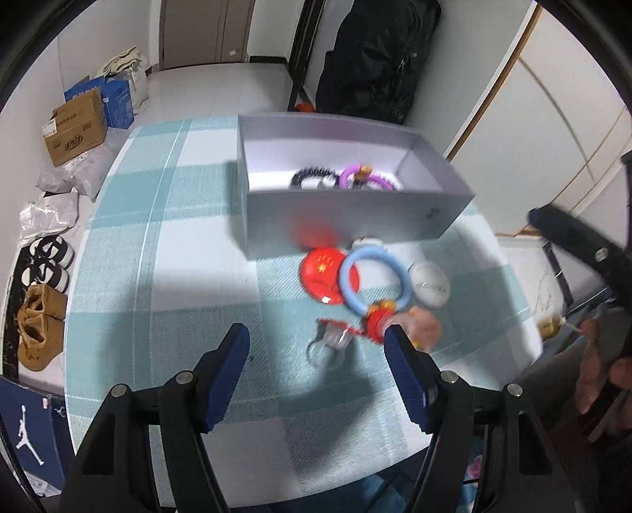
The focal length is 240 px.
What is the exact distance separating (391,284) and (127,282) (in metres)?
0.192

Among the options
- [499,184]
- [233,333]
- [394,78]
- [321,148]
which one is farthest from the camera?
[499,184]

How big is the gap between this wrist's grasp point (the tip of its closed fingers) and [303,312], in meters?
0.024

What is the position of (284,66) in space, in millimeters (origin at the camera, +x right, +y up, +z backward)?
(-287, 1907, -1684)

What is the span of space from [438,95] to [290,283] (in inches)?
19.58

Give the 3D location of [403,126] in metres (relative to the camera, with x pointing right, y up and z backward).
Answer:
(0.212, 0.344, -0.487)

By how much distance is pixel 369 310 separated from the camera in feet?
0.503

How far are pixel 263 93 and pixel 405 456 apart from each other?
5.608 ft

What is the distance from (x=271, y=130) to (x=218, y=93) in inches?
59.09

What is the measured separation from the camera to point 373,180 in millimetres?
216

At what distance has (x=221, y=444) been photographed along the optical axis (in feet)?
0.326

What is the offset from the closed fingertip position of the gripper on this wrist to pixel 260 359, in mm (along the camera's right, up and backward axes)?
(-32, -17, -1)

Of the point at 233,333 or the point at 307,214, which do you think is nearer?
the point at 233,333

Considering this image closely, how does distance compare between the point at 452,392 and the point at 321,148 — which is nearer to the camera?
the point at 452,392

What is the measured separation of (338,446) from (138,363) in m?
0.126

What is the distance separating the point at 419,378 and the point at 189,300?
0.133 m

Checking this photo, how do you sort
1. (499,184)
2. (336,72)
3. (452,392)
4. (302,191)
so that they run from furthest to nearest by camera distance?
1. (499,184)
2. (336,72)
3. (302,191)
4. (452,392)

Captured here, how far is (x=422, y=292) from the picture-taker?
17.8cm

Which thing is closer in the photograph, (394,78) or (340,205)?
(340,205)

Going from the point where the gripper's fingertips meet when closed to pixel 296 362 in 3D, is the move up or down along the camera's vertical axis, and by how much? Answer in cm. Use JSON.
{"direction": "down", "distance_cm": 2.0}

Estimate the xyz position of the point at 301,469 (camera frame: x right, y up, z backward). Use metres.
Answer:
(-0.008, -0.111, -0.101)

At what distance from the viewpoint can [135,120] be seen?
873 millimetres

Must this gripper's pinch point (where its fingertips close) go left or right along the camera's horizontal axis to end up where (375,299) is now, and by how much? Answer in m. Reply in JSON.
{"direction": "right", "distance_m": 0.043}

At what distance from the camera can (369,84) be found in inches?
14.92

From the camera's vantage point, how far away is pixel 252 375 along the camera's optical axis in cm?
12.5

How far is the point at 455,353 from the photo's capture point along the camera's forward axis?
6.24 inches

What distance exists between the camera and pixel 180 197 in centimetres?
17.7
